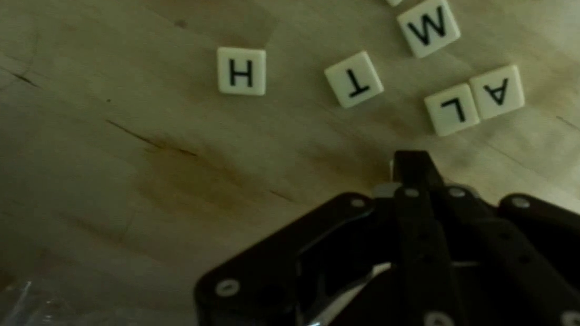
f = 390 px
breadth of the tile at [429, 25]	1.9 cm
